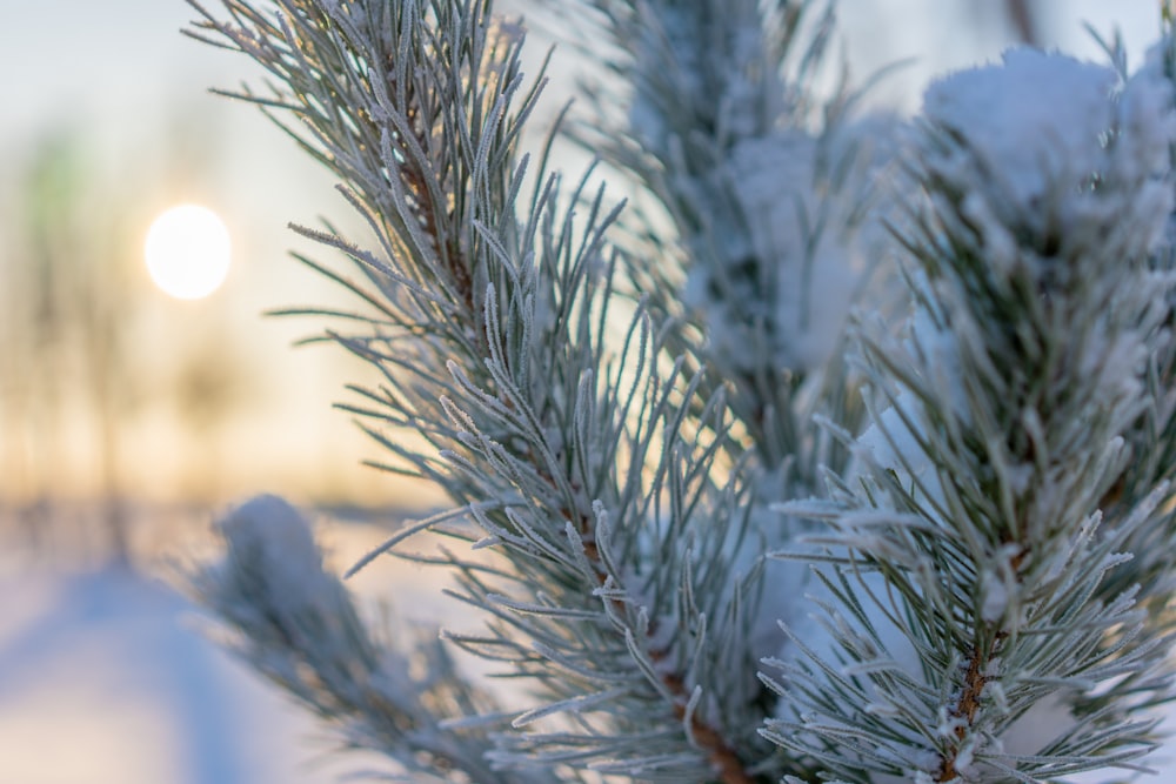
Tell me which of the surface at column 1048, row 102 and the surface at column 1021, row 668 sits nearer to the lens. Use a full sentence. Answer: The nearer to the camera, of the surface at column 1048, row 102 and the surface at column 1021, row 668, is the surface at column 1048, row 102.
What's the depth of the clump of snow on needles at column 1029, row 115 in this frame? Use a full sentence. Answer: The z-distance from the camera to the clump of snow on needles at column 1029, row 115 is 36.3 cm.
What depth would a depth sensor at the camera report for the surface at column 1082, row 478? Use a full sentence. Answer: From where the picture was taken, the surface at column 1082, row 478 is about 39.1 cm away.
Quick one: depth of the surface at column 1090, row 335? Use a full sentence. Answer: Looking through the camera, the surface at column 1090, row 335 is about 36.3 cm away.
